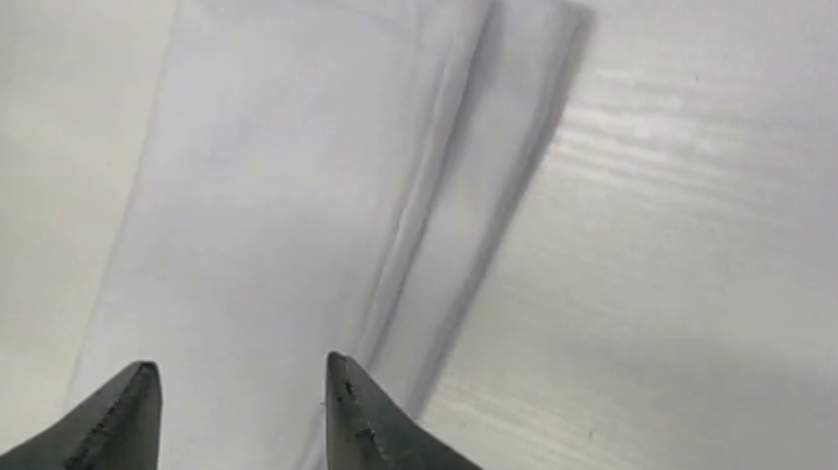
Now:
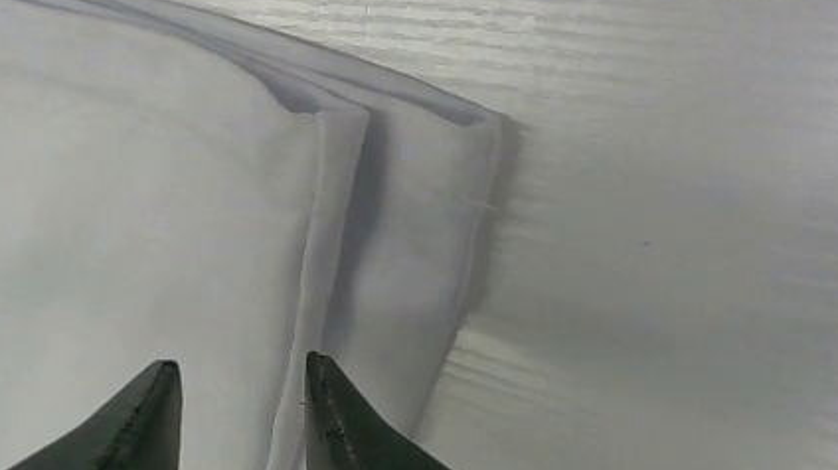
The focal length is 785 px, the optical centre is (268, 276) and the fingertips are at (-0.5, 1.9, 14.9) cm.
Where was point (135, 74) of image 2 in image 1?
out of view
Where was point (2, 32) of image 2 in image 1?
out of view
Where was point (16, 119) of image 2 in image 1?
[250, 16]
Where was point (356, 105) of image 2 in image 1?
out of view
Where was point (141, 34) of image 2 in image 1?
out of view
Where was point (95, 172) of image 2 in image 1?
[297, 53]
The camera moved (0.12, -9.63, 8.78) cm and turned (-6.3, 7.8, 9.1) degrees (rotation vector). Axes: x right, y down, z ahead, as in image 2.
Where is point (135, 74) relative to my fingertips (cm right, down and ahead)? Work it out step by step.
Same point in image 1: out of view, so can't triangulate
Estimated depth: about 20.2 cm
Right of the camera = (x - centre x) * depth / focal length = (135 - 268) * 20.2 / 785 = -3.4 cm
Down from the camera = (y - centre y) * depth / focal length = (74 - 276) * 20.2 / 785 = -5.2 cm
Offset = (right, down, depth) - fingertips = (-3.4, -5.2, 20.2) - (-0.5, 1.9, 14.9) = (-2.9, -7.1, 5.3) cm
Would the fingertips close on that exact spot? no
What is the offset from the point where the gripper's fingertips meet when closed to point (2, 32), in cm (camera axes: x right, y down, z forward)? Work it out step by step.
Same point in image 1: out of view, so can't triangulate
Estimated depth: about 22.2 cm
Right of the camera = (x - centre x) * depth / focal length = (2 - 268) * 22.2 / 785 = -7.5 cm
Down from the camera = (y - centre y) * depth / focal length = (32 - 276) * 22.2 / 785 = -6.9 cm
Offset = (right, down, depth) - fingertips = (-7.5, -6.9, 22.2) - (-0.5, 1.9, 14.9) = (-7.0, -8.8, 7.3) cm
Would the fingertips close on that exact spot? no
